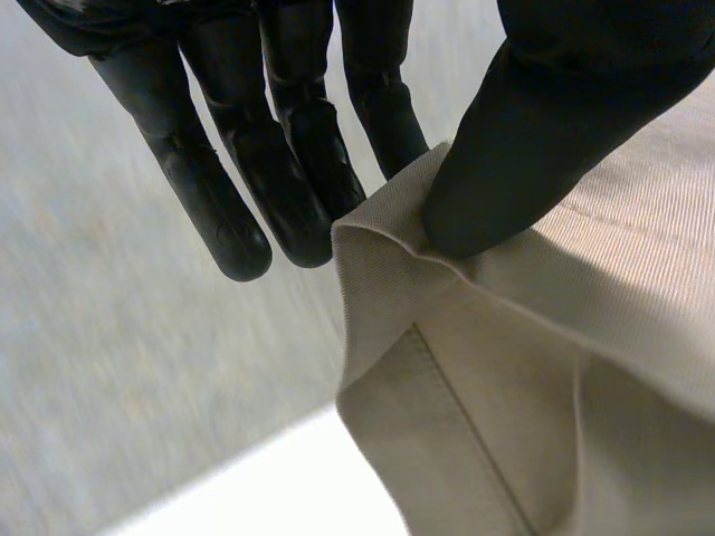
the point at [161, 344] depth (from camera) = 651 millimetres.
Euclidean the point at [115, 399]–the point at [102, 509] = 163 millimetres.
estimated depth of the point at [102, 509] = 633 millimetres.
the point at [263, 499] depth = 586 millimetres.
sensor-to-point at [86, 404] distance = 620 millimetres.
